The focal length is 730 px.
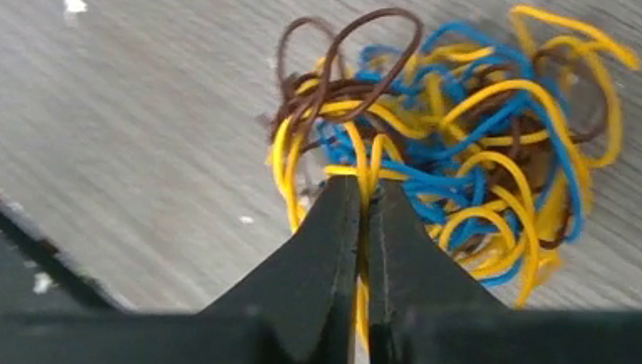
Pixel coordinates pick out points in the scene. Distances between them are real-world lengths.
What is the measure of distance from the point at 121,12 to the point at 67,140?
0.204 feet

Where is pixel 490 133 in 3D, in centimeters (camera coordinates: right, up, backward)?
(4.2, 1.2, -17.8)

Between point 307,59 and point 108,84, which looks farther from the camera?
point 108,84

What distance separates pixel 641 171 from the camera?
0.20m

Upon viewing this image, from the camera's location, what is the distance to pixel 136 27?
0.916 feet

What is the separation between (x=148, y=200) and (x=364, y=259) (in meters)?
0.20

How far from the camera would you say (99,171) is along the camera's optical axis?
30.5cm

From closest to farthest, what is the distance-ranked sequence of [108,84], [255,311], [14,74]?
[255,311] < [108,84] < [14,74]

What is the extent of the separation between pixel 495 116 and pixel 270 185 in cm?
10.7

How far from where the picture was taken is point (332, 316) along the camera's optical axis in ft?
0.27

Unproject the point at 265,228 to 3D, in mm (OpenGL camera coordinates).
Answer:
(-19, -16, -269)

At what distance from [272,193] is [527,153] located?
111 mm

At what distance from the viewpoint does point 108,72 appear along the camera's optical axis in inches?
11.47

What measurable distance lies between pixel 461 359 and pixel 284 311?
2.01 inches

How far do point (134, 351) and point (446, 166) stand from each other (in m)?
0.14

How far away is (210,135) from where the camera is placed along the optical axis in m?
0.27

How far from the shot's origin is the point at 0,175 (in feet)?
1.10

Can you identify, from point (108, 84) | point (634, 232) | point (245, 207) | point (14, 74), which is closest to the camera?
point (634, 232)

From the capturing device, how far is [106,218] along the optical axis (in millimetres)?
308

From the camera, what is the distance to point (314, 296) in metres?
0.09

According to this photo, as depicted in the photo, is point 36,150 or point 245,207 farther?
point 36,150

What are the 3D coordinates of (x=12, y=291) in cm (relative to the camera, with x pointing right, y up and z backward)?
(-13.8, -4.8, -34.4)

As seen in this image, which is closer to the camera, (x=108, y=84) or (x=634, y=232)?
(x=634, y=232)
